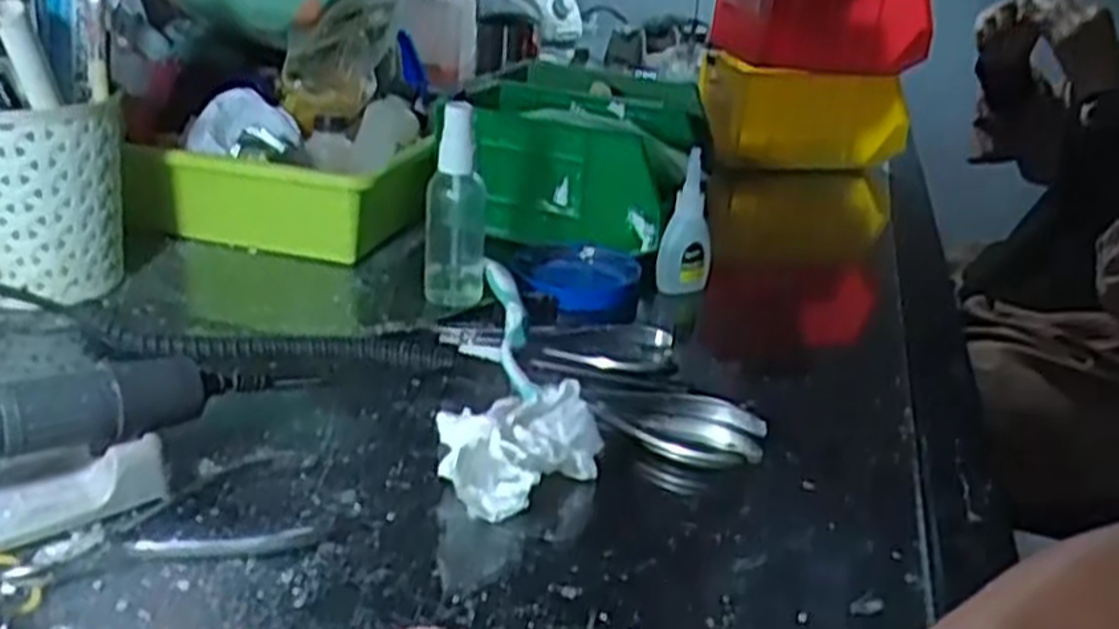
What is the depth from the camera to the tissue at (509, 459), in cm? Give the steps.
Edge pixels: (438, 475), (599, 433)
Actual size across the view ≈ 7.0 cm
Size in pixels = sqrt((599 - 438)^2 + (475 - 433)^2) = 166 px
Focal length ≈ 1040 px
Depth = focal length * actual size / size in pixels = 1040 * 7.0 / 166 = 43.9 cm
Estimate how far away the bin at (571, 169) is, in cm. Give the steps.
Edge pixels: (474, 134), (706, 135)
Actual size across the view ≈ 17.8 cm
Size in pixels = sqrt((706 - 474)^2 + (135 - 134)^2) = 232 px
Depth = focal length * actual size / size in pixels = 1040 * 17.8 / 232 = 79.8 cm
